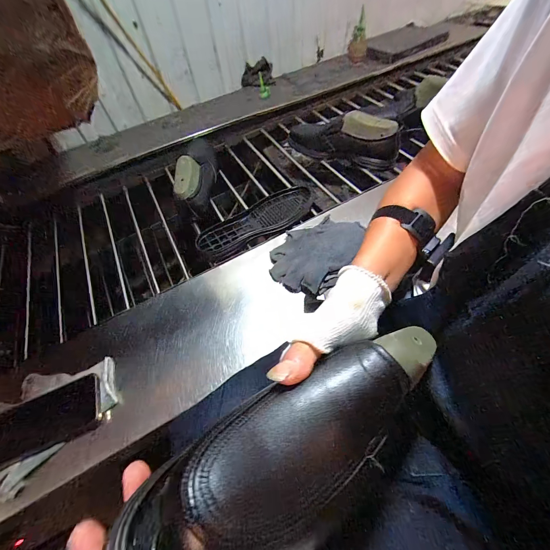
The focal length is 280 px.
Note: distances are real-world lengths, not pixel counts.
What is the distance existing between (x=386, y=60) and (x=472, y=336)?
3.621ft

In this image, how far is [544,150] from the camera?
0.196 metres

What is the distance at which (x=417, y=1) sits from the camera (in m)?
1.086

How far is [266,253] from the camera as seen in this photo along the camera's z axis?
56.1cm

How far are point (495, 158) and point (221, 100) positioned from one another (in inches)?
33.89

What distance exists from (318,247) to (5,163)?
2.439ft

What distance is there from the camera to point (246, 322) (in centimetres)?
48.4

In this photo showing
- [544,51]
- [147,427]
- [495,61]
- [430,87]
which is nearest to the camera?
[544,51]

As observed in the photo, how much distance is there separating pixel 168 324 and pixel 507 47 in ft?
1.732

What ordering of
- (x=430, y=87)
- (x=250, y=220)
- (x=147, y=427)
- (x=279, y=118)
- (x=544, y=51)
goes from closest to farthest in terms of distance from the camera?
(x=544, y=51)
(x=147, y=427)
(x=250, y=220)
(x=430, y=87)
(x=279, y=118)

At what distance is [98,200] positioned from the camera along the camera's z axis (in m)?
0.775

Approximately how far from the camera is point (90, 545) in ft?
0.473

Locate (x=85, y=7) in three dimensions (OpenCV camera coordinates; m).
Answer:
(-0.477, -0.675, 0.700)

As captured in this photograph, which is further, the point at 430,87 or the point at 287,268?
the point at 430,87

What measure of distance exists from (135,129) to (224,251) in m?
0.545

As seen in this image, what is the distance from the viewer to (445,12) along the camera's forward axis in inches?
47.36

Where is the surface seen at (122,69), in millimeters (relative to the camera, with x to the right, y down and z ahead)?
(-435, -586, 792)

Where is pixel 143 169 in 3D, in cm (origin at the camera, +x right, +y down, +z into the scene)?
(-37.6, -30.2, 79.3)

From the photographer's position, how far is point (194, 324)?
47.5 cm

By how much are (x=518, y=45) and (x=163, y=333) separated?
21.10 inches

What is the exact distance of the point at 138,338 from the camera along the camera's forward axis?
0.465 m

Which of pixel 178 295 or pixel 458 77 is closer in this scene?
pixel 458 77

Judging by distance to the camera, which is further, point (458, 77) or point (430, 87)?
point (430, 87)
